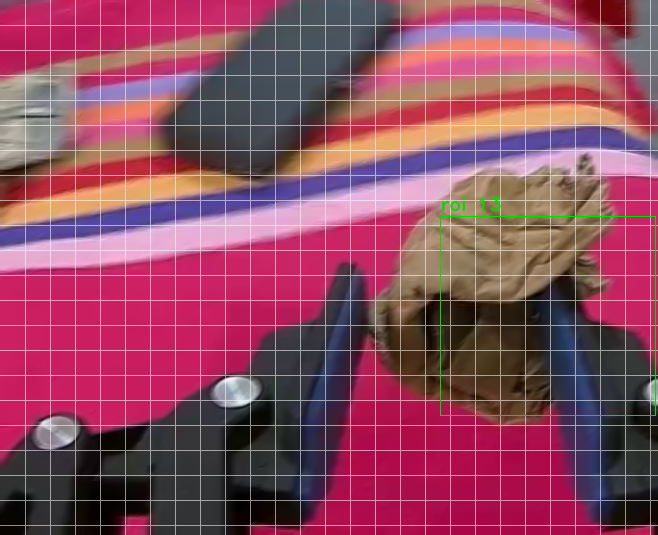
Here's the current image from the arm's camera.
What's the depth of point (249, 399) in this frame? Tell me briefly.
Point (249, 399) lies at roughly 82 mm from the camera.
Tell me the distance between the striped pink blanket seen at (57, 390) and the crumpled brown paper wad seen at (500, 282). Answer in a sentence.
The crumpled brown paper wad seen at (500, 282) lies at a distance from the striped pink blanket seen at (57, 390) of about 187 mm.
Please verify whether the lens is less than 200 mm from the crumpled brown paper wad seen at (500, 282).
yes
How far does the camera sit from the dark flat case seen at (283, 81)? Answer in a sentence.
The camera sees the dark flat case seen at (283, 81) at a depth of 304 mm.
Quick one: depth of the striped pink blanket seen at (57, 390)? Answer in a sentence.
The striped pink blanket seen at (57, 390) has a depth from the camera of 219 mm.
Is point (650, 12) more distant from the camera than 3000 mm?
no
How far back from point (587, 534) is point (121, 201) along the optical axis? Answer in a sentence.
The distance from the camera to point (121, 201) exceeds that to point (587, 534) by 131 mm.
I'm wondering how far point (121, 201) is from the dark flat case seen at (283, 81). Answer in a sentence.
The distance of the dark flat case seen at (283, 81) from point (121, 201) is about 104 mm.
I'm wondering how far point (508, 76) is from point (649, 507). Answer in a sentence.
Point (508, 76) lies at a distance from point (649, 507) of about 274 mm.
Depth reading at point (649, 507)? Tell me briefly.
Point (649, 507) sits 64 mm from the camera.
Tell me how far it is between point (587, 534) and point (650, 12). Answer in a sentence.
The segment joining point (587, 534) and point (650, 12) has a length of 1514 mm.
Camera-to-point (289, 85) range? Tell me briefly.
Point (289, 85) appears at a camera distance of 300 mm.
